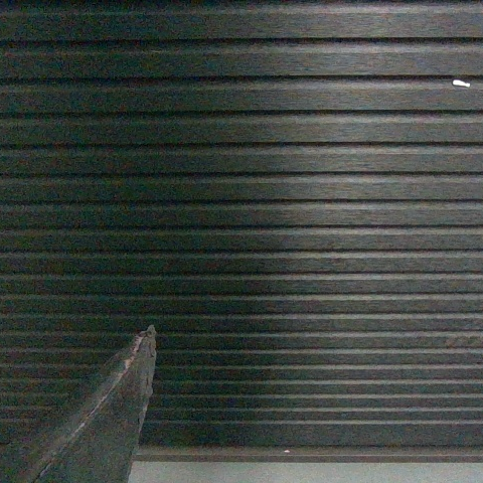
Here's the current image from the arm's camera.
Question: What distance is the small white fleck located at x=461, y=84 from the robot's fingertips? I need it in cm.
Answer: 25cm

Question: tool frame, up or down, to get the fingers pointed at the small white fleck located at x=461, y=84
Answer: up

